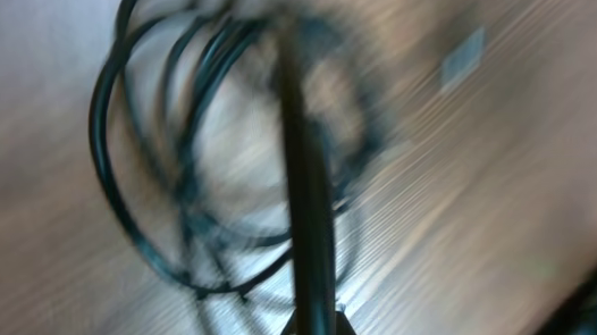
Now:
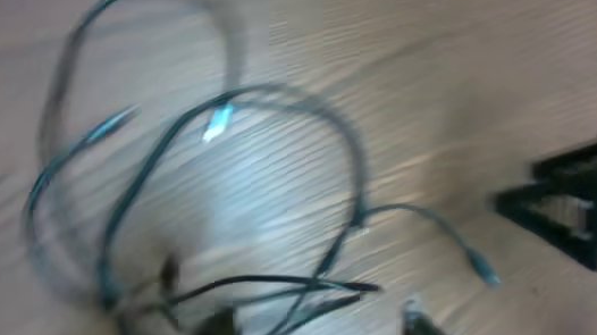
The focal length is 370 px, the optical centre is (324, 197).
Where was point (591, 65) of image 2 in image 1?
out of view
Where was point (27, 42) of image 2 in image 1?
out of view
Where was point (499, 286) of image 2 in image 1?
[502, 170]
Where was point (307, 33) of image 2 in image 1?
out of view
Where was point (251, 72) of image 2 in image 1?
out of view
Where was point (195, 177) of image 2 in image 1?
out of view
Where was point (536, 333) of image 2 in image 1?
[543, 221]
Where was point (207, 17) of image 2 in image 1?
out of view
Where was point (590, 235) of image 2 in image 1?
moved
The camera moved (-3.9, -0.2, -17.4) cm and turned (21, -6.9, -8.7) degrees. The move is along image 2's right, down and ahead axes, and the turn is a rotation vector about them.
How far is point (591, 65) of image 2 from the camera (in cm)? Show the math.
In image 1: out of view, so can't triangulate
Depth ≈ 49.1 cm
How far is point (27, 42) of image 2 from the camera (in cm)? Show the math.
In image 1: out of view, so can't triangulate
Depth ≈ 29.5 cm
